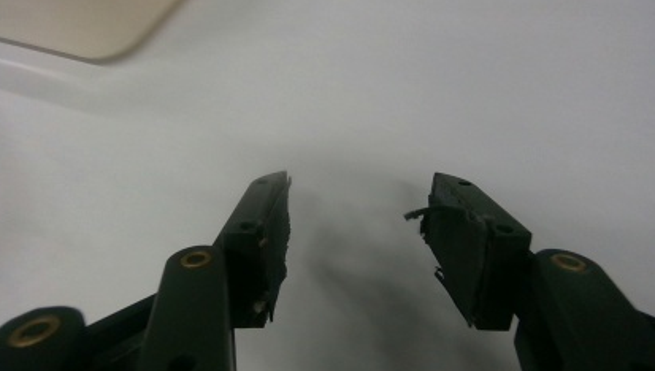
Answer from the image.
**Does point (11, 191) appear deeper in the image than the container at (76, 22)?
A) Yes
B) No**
B)

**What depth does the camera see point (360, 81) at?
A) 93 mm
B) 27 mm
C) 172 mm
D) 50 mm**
C)

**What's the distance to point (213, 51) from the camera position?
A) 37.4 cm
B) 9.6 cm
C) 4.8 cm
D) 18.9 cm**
D)

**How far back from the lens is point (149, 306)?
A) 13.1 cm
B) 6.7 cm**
B)

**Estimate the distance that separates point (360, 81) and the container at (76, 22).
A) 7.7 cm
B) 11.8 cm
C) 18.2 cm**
C)

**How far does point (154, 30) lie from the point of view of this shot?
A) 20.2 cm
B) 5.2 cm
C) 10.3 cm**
A)

